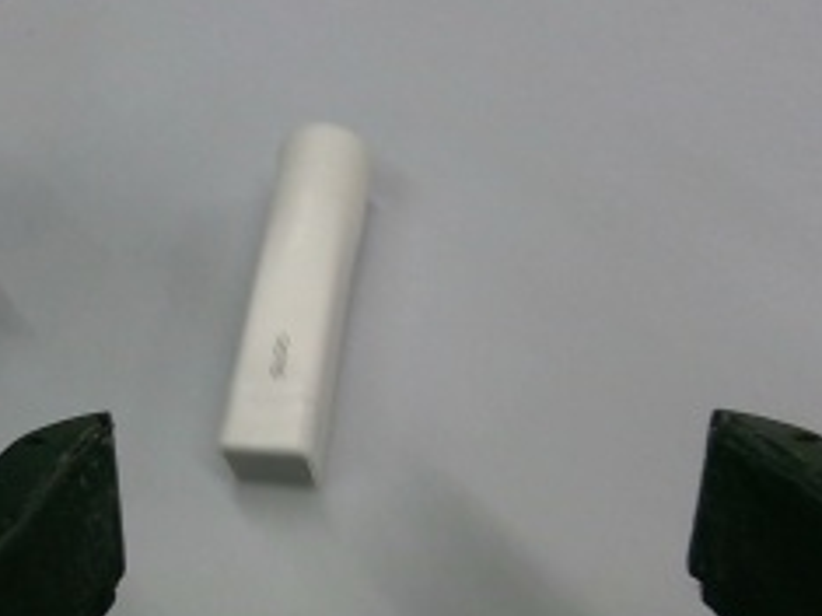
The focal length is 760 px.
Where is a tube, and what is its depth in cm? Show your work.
Pixel: (292, 323)
Endpoints: (251, 294), (347, 312)
Size in the image = √((347 - 251)² + (312 - 294)²) = 98 px
Real size ≈ 2.2 cm
Distance from the camera = focal length · real size / size in the image = 760 · 2.2 / 98 = 17.1 cm
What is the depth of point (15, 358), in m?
0.193
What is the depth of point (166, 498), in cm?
16.8
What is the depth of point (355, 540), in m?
0.159
